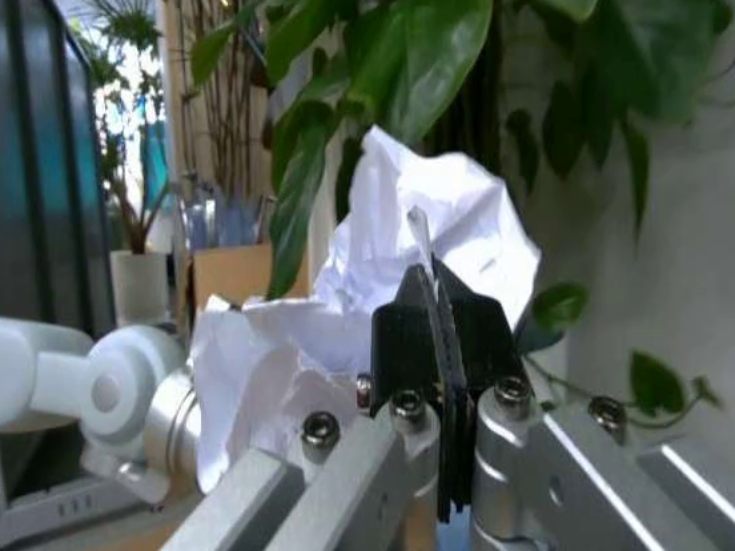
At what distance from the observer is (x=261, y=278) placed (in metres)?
1.178

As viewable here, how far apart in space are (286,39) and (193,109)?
1747 mm

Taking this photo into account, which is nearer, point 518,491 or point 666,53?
point 518,491

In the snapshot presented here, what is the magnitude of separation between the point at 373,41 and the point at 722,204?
0.684 metres

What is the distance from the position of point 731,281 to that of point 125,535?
56.96 inches

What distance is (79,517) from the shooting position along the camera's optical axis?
1148 mm

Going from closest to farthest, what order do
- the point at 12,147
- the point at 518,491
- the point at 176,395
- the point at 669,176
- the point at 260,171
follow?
the point at 518,491
the point at 176,395
the point at 669,176
the point at 12,147
the point at 260,171

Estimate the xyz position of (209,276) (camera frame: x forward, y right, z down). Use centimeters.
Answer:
(114.0, -41.0, 0.2)

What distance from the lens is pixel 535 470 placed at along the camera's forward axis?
8.3 centimetres

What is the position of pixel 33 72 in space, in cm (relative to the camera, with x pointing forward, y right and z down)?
(180.7, -136.0, -62.2)

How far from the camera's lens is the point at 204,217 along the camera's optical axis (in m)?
1.665

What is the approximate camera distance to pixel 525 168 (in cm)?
89.7

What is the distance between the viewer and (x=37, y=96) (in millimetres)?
1841

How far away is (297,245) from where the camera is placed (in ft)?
2.077

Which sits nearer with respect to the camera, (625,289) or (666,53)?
(666,53)

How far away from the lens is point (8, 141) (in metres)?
1.459

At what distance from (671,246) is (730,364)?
19.0 cm
